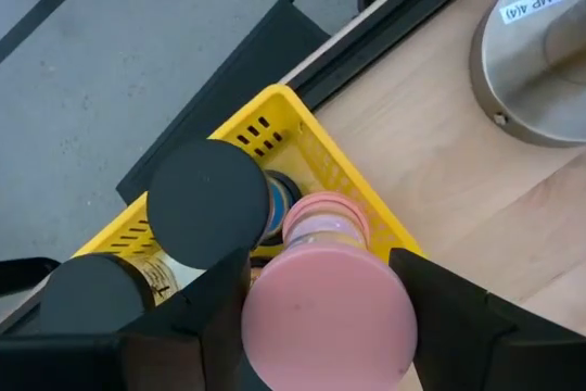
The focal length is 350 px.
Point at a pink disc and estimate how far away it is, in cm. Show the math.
Pixel: (329, 319)
Opposite edges: (242, 317), (415, 317)
Size in the image = 415 − 242 = 173 px
Real size ≈ 4.0 cm
Depth = focal length × real size ÷ size in the image = 350 × 4.0 ÷ 173 = 8.1 cm
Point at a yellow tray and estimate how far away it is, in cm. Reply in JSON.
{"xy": [274, 128], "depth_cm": 19.4}
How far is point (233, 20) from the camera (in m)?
1.16
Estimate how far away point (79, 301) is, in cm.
12.9
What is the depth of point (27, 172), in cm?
129.8
